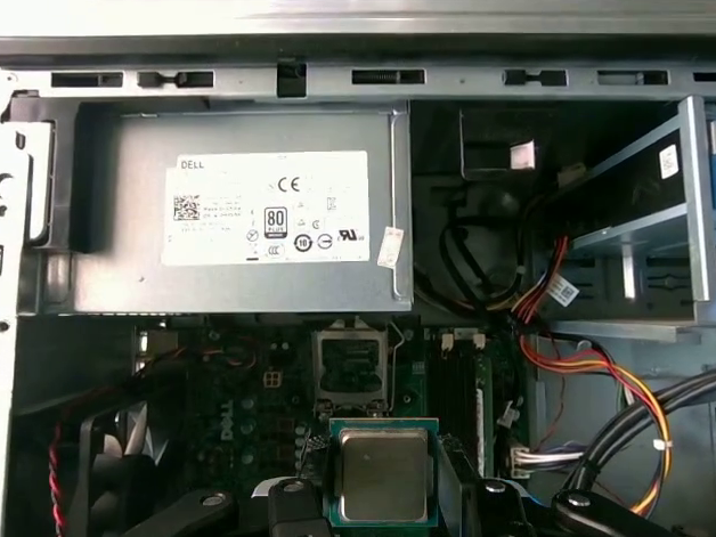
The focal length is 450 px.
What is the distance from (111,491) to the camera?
0.189 metres

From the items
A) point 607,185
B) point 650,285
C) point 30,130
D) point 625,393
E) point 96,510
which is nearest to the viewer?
point 30,130

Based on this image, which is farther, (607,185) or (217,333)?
(217,333)

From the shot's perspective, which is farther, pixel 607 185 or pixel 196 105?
pixel 607 185

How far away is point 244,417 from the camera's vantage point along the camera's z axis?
303mm

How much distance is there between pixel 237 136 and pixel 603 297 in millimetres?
271

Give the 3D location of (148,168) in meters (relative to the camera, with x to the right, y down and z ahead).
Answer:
(-0.081, -0.039, 0.175)

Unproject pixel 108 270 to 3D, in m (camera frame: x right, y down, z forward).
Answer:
(-0.095, 0.001, 0.171)

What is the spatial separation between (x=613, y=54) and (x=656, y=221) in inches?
3.00

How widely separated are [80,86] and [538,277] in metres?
0.285

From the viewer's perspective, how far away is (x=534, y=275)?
0.317m

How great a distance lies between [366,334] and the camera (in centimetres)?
28.2

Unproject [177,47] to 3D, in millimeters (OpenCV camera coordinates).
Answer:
(-66, -81, 165)

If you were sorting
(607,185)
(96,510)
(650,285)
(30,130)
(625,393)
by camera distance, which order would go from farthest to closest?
1. (650,285)
2. (625,393)
3. (607,185)
4. (96,510)
5. (30,130)

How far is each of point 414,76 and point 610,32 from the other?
0.242 feet

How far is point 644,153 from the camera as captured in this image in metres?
0.205

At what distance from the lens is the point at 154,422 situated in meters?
0.237

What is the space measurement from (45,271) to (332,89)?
0.422 feet

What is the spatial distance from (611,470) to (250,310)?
28.6 centimetres

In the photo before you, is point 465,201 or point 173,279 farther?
point 465,201

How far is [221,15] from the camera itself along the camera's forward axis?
0.547 feet

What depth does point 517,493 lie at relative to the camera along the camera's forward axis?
0.360 feet

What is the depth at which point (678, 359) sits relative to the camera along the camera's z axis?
0.879ft
